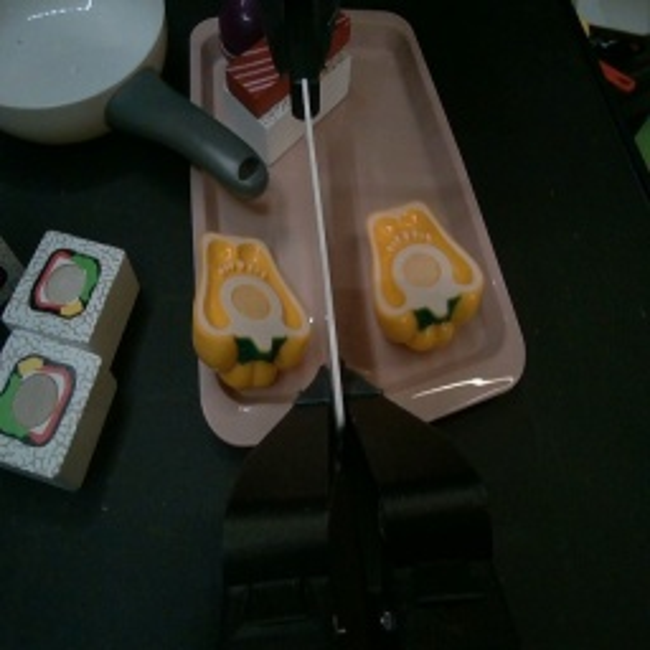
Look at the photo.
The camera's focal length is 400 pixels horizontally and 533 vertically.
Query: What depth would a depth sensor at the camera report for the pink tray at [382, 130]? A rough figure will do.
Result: 243 mm
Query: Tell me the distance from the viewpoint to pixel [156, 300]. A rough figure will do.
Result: 195 mm
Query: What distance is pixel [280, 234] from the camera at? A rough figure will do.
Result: 213 mm
